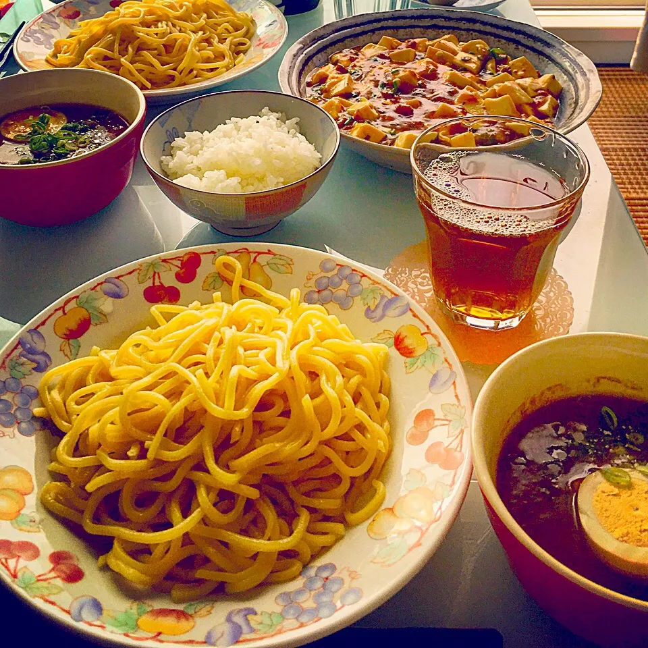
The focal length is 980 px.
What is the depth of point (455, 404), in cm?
44.7
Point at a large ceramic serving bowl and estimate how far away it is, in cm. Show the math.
Position in the image: (435, 27)
Edges: (287, 54), (595, 67)
Apparent span = sqrt((595 - 287)^2 + (67 - 54)^2) = 308 px
Physical span: about 22.3 cm
Depth = focal length * physical span / apparent span = 980 * 22.3 / 308 = 71.0 cm
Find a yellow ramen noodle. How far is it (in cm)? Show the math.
Position in the image: (221, 440)
Edges: (43, 497), (389, 386)
Apparent span = sqrt((389 - 43)^2 + (497 - 386)^2) = 363 px
Physical span: about 16.7 cm
Depth = focal length * physical span / apparent span = 980 * 16.7 / 363 = 45.1 cm
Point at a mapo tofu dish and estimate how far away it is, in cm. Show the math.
Position in the image: (428, 86)
Edges: (306, 90), (559, 84)
Apparent span = sqrt((559 - 306)^2 + (90 - 84)^2) = 253 px
Physical span: about 17.6 cm
Depth = focal length * physical span / apparent span = 980 * 17.6 / 253 = 68.2 cm
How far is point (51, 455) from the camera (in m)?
0.457
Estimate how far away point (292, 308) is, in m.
0.498
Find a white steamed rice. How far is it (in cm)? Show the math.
Position in the image: (243, 156)
Edges: (162, 165), (314, 148)
Apparent span = sqrt((314 - 162)^2 + (165 - 148)^2) = 153 px
Physical span: about 8.8 cm
Depth = focal length * physical span / apparent span = 980 * 8.8 / 153 = 56.4 cm
